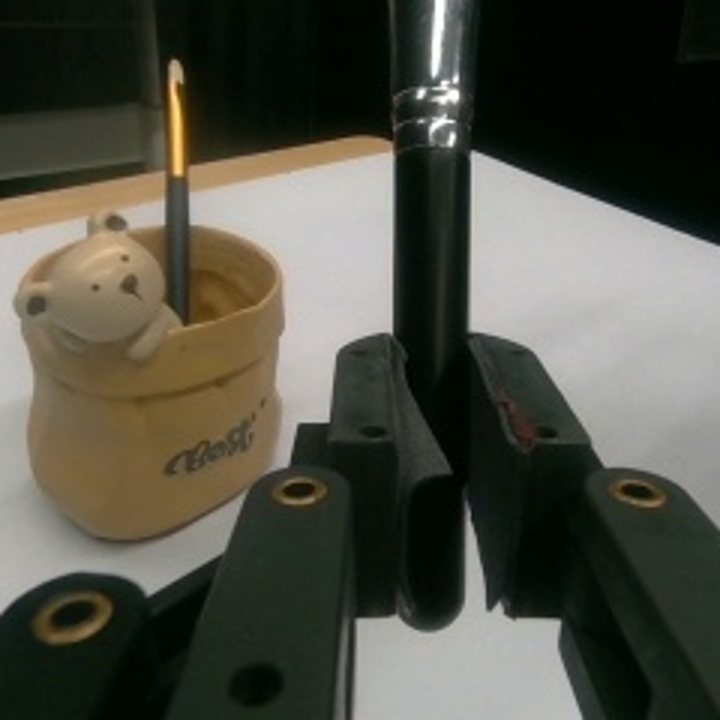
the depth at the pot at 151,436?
18.6 cm
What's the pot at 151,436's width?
7.2 cm
